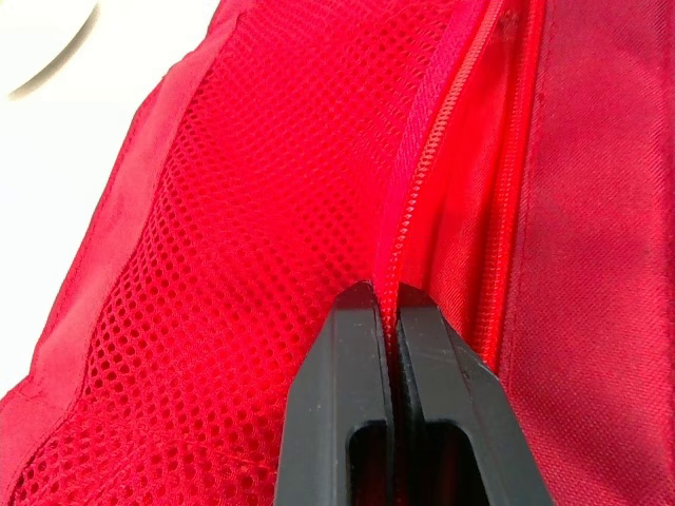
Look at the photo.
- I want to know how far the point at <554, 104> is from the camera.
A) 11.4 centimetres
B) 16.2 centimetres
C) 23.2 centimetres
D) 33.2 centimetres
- A) 11.4 centimetres
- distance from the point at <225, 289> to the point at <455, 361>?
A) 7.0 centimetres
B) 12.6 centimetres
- A) 7.0 centimetres
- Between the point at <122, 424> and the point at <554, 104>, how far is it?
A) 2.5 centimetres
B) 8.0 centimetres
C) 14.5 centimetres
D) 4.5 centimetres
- C) 14.5 centimetres
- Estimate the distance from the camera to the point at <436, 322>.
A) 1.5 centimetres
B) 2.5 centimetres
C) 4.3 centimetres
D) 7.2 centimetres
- D) 7.2 centimetres
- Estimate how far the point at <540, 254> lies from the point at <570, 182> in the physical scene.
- 2.1 centimetres
